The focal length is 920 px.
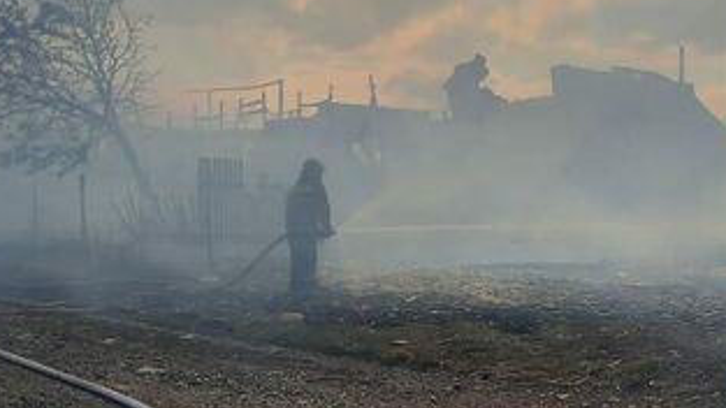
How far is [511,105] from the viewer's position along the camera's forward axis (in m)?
45.1

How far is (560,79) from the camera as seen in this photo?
1722 inches

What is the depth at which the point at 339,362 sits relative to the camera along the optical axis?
9.08 m

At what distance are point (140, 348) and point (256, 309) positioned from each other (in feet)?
10.3

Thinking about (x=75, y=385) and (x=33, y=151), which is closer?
(x=75, y=385)

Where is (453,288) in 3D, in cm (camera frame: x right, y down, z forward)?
(142, 133, 1429)

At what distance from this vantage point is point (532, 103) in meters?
44.8

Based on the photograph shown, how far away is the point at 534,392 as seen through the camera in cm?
772

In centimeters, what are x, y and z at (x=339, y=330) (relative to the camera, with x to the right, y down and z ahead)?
(-26, 148, 1069)

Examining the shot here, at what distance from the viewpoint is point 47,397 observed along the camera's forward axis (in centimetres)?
718

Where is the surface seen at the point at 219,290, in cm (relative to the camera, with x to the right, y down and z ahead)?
(-224, 137, 1444)

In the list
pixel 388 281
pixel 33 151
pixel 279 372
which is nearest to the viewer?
pixel 279 372

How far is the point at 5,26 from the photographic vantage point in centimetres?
2278

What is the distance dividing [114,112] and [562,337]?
17145 millimetres

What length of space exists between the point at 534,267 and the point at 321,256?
5226mm

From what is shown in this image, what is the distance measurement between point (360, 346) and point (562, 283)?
6.38m

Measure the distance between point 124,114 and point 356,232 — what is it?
9.21 meters

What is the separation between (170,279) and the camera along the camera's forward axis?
16.4m

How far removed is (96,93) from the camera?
79.6 feet

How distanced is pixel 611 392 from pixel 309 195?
22.2 ft

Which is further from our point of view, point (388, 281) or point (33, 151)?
point (33, 151)

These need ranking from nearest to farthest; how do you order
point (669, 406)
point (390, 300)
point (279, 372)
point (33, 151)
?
point (669, 406)
point (279, 372)
point (390, 300)
point (33, 151)
